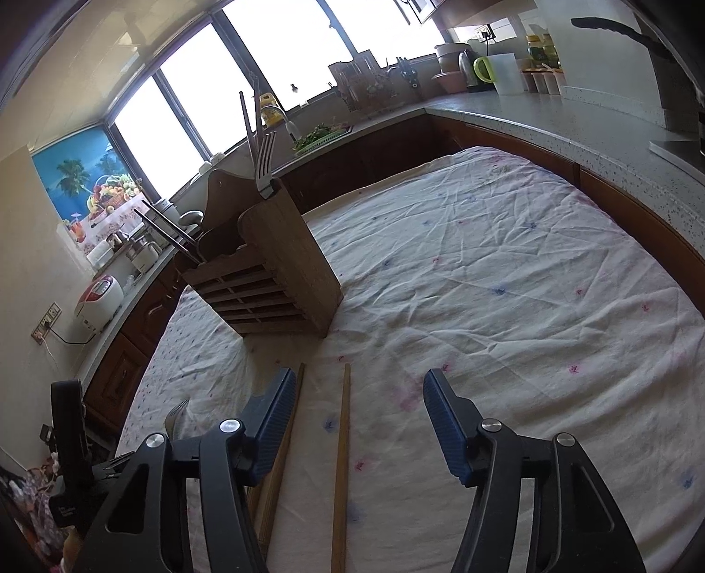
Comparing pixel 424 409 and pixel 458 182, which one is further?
pixel 458 182

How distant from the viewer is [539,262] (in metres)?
0.20

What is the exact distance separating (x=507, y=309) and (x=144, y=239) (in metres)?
1.76

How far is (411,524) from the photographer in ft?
0.38

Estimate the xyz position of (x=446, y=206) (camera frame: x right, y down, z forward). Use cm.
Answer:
(11.7, -12.7, 33.4)

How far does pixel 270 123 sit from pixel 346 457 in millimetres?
1806

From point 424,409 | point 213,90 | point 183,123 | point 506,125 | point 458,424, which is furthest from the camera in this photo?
point 183,123

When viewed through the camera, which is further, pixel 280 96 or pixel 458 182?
pixel 280 96

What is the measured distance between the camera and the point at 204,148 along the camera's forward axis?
160.8cm

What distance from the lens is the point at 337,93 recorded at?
1226 millimetres

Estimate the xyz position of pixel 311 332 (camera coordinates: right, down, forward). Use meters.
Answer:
(-0.047, 0.030, 0.271)

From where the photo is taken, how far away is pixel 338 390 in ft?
0.69

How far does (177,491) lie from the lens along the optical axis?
52 millimetres

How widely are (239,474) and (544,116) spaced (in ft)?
2.08

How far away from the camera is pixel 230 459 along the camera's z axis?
60 millimetres

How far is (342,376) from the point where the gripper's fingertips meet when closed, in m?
0.09

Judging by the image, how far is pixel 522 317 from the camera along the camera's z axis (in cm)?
17.7

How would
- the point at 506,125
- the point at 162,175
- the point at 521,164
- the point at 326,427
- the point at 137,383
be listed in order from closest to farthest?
the point at 326,427 → the point at 521,164 → the point at 506,125 → the point at 137,383 → the point at 162,175

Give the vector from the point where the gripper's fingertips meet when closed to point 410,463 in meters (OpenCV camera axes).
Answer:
(0.031, 0.063, 0.016)

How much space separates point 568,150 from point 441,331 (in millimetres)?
322

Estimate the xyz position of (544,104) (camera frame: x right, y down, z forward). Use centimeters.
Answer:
(44.8, -47.5, 40.0)

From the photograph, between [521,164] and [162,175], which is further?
[162,175]

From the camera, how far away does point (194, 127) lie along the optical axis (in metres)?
1.49

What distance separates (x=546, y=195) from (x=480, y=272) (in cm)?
16.0

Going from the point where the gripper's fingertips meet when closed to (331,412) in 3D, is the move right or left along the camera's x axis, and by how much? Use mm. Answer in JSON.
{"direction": "left", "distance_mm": 22}

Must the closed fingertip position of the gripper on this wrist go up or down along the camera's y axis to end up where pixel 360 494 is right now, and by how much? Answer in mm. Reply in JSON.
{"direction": "down", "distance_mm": 85}

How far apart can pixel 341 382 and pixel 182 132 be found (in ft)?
7.67
